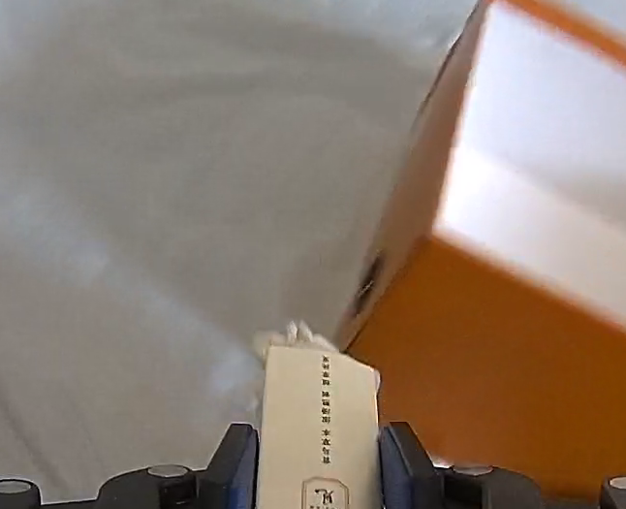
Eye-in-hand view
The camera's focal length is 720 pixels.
Next: the spot at pixel (570, 215) or the cream card box at (320, 464), which is closer to the camera?
a) the spot at pixel (570, 215)
b) the cream card box at (320, 464)
Answer:
b
Next: the spot at pixel (518, 72) or the spot at pixel (418, 397), which is closer to the camera?
a) the spot at pixel (518, 72)
b) the spot at pixel (418, 397)
Answer:
b
Next: the spot at pixel (624, 23) or the spot at pixel (383, 324), which is closer to the camera?
a) the spot at pixel (624, 23)
b) the spot at pixel (383, 324)
Answer:
b
Next: the spot at pixel (579, 347) or the spot at pixel (292, 275), which is closer to the camera?
a) the spot at pixel (292, 275)
b) the spot at pixel (579, 347)
Answer:
b
